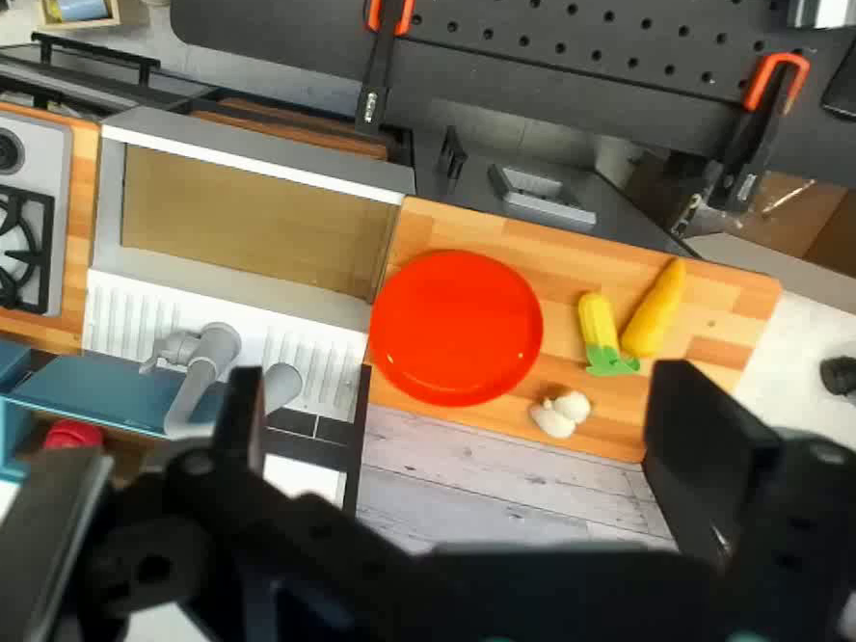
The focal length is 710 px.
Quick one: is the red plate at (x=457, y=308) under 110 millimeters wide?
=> no
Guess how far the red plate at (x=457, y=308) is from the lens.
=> 29.3 inches
